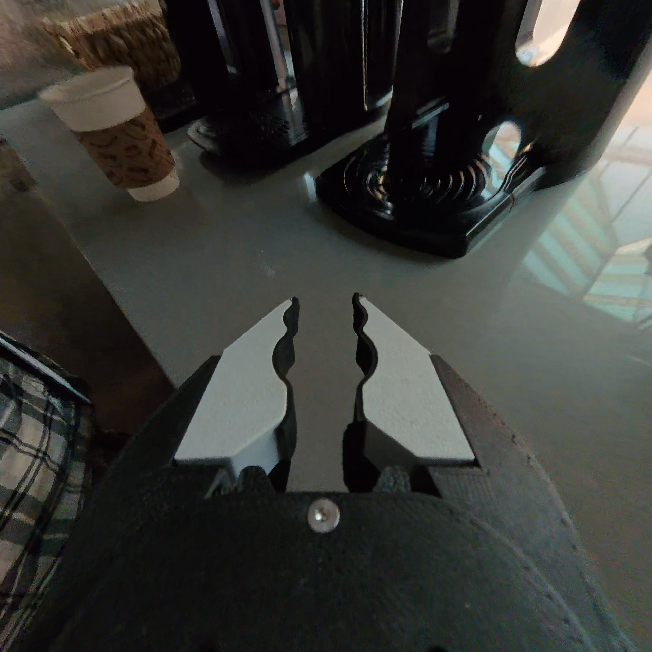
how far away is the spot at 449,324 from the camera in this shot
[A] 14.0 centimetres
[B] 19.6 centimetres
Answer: B
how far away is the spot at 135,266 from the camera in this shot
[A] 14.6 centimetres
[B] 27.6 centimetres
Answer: B
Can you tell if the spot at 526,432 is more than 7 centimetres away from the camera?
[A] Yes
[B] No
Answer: A
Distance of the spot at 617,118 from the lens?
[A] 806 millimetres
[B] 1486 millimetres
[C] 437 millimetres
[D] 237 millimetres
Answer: D
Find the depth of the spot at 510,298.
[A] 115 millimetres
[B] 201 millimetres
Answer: B
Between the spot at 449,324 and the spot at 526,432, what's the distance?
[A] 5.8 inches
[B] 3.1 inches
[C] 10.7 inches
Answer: B
